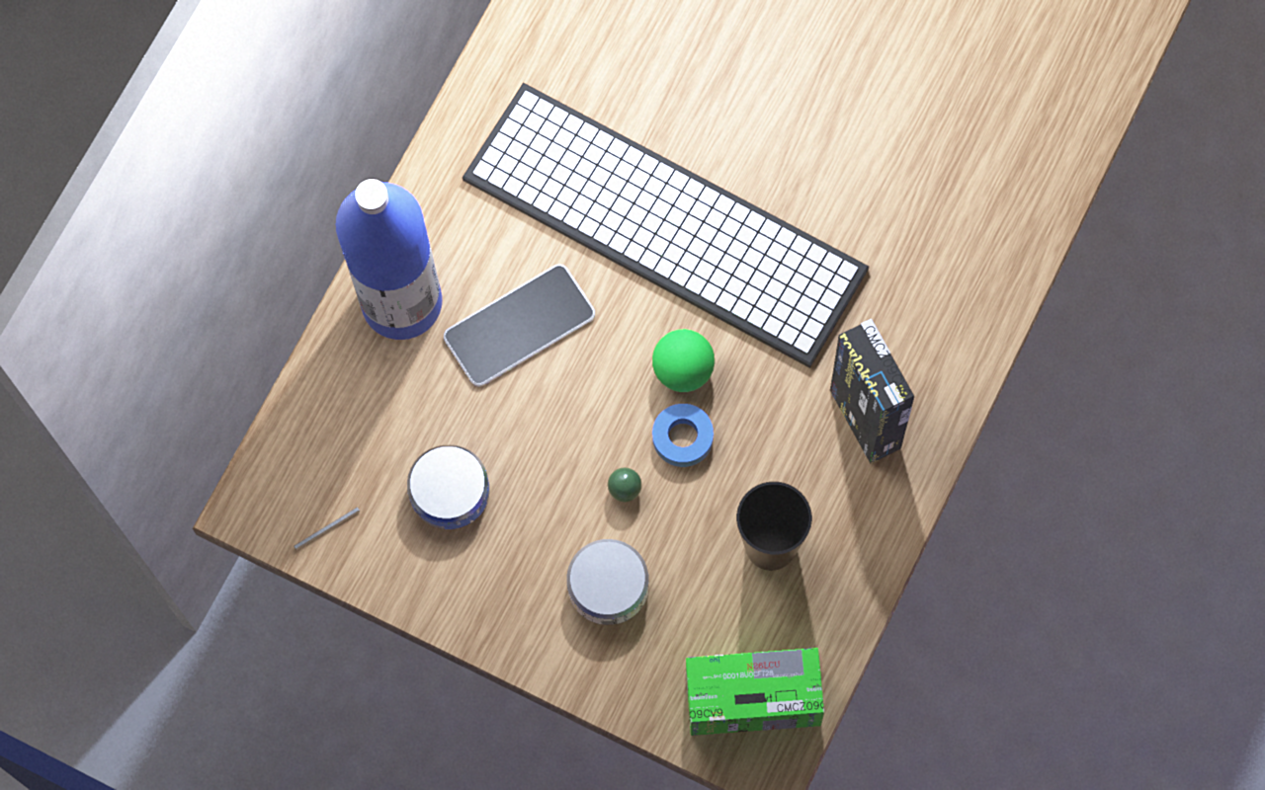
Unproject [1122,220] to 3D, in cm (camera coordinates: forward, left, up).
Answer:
(377.9, -65.6, 23.4)

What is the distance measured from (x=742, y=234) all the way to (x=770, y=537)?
33.6 centimetres

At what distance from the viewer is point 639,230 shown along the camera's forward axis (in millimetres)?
3043

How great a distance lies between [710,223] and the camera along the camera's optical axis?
9.988ft

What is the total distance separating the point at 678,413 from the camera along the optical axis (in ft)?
9.769

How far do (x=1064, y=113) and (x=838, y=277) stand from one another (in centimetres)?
32.2

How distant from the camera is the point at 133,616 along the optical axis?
3.637 m

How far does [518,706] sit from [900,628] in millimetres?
499

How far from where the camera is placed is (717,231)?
9.989 feet

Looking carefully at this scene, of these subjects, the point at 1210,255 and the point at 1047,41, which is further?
the point at 1210,255

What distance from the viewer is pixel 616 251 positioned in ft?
9.973

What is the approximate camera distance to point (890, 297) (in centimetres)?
303.3

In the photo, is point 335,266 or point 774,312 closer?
point 774,312

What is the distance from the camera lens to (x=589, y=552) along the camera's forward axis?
2.916 meters

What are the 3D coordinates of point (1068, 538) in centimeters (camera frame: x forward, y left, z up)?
(364.7, -56.4, -18.6)

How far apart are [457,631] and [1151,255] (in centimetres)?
128.4

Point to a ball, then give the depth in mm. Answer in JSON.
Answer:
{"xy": [683, 360], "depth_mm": 2947}

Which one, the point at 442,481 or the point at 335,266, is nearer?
the point at 442,481

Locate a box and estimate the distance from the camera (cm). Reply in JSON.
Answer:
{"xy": [754, 691], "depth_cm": 283.3}
